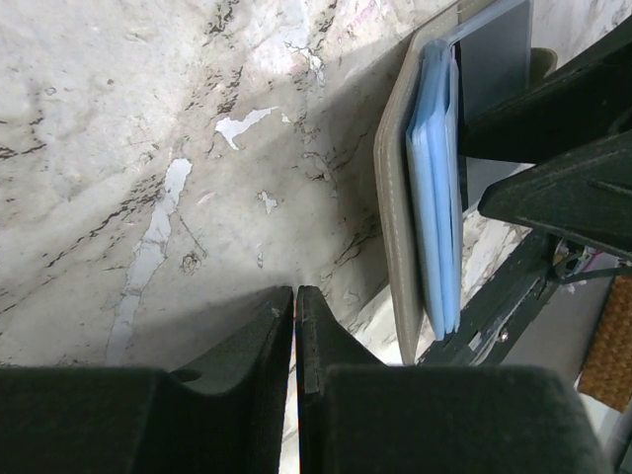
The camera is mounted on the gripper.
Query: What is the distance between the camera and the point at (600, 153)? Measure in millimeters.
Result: 140 mm, roughly.
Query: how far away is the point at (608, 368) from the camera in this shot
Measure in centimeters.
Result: I'd estimate 76.3 cm.
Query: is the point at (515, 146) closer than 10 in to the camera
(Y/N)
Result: Y.
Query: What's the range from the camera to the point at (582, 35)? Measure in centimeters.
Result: Around 27.5 cm.
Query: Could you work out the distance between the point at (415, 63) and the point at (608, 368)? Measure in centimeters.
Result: I'd say 84.6 cm.
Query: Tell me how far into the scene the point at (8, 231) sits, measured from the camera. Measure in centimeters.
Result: Approximately 8.6 cm.
